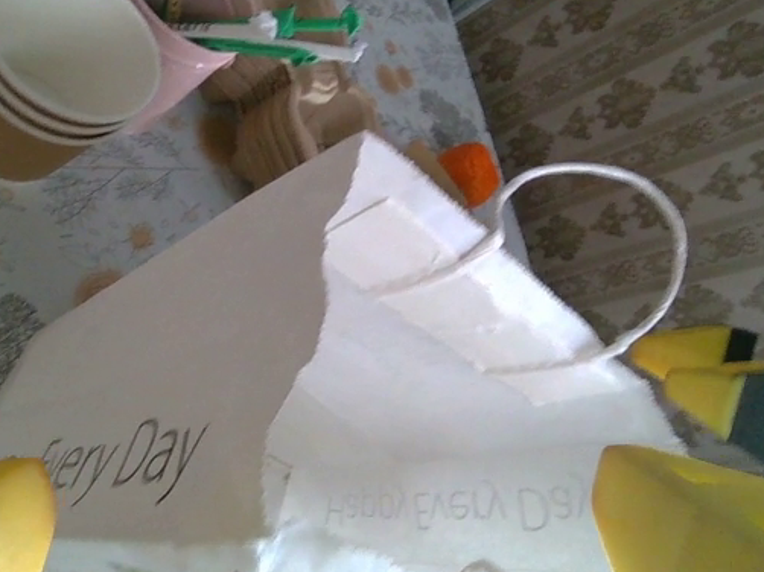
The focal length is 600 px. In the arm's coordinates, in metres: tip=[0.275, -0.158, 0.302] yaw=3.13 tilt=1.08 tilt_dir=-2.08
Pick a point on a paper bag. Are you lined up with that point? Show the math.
Paper bag: at (277, 350)
Where the gripper would land if lowered straight down: (97, 505)
Offset right in the image ≈ 0.014 m
Offset up in the image ≈ 0.031 m
Image right, in the arm's axes = (cos(yaw), sin(yaw)) = (cos(3.13), sin(3.13)) = (-1.000, 0.012)
Image up, in the arm's axes = (-sin(yaw), cos(yaw)) = (-0.012, -1.000)
Move = offset right × image right + offset up × image up = 0.014 × (-1.000, 0.012) + 0.031 × (-0.012, -1.000) = (-0.014, -0.031) m
Goal = tip + move = (0.275, -0.158) + (-0.014, -0.031) = (0.261, -0.189) m
Distance to move = √((-0.014)² + (-0.031)²) = 0.034 m
Lined up (within 0.02 m)? 0.034 ≥ 0.02, so no
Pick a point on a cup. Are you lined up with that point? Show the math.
Cup: at (60, 69)
Where the gripper would land if lowered straight down: (97, 505)
Offset right in the image ≈ -0.002 m
Offset up in the image ≈ 0.245 m
Image right, in the arm's axes = (cos(yaw), sin(yaw)) = (cos(3.13), sin(3.13)) = (-1.000, 0.012)
Image up, in the arm's axes = (-sin(yaw), cos(yaw)) = (-0.012, -1.000)
Move = offset right × image right + offset up × image up = -0.002 × (-1.000, 0.012) + 0.245 × (-0.012, -1.000) = (-0.001, -0.245) m
Goal = tip + move = (0.275, -0.158) + (-0.001, -0.245) = (0.274, -0.403) m
Distance to move = √((-0.001)² + (-0.245)²) = 0.245 m
Lined up (within 0.02 m)? 0.245 ≥ 0.02, so no
